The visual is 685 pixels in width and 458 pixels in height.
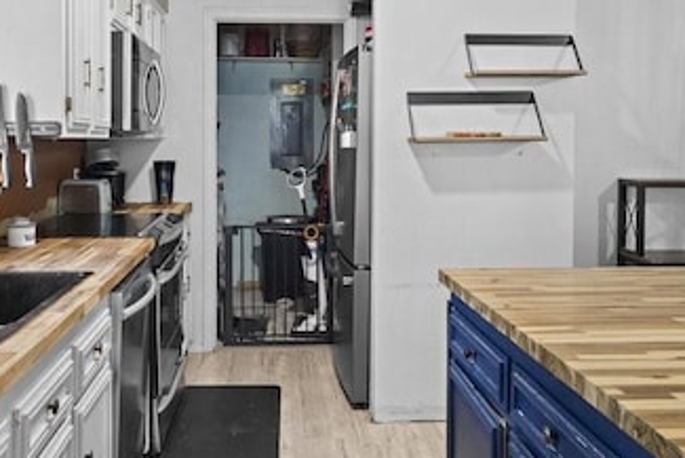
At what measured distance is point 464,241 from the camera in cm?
395

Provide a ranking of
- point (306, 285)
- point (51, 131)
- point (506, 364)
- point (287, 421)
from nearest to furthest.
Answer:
point (506, 364) → point (51, 131) → point (287, 421) → point (306, 285)

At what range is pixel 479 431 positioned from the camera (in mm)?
2063

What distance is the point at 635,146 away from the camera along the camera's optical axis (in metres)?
4.55

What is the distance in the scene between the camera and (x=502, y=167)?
155 inches

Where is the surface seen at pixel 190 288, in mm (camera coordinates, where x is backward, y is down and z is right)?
(-4938, 386, -1012)

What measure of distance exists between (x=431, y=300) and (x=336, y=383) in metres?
0.87

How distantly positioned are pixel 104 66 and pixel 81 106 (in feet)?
1.18

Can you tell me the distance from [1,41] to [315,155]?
4378mm

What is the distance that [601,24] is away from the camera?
4.45 metres

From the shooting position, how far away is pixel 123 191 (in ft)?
15.0

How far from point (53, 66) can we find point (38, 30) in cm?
13

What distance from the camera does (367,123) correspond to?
3.90 m

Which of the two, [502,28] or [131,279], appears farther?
[502,28]

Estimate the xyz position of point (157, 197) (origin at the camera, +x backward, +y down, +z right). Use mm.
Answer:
(-4752, -207, -1201)

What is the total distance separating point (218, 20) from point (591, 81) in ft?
7.85

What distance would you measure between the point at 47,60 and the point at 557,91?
2.60 m

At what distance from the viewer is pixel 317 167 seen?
236 inches

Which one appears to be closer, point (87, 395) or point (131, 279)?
point (87, 395)

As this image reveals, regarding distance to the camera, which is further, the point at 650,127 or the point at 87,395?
the point at 650,127

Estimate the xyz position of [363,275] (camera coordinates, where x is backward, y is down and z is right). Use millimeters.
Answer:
(-3988, 238, 104)

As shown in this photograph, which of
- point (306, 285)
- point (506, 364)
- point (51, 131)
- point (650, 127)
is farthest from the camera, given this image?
point (306, 285)

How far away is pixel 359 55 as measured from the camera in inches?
151
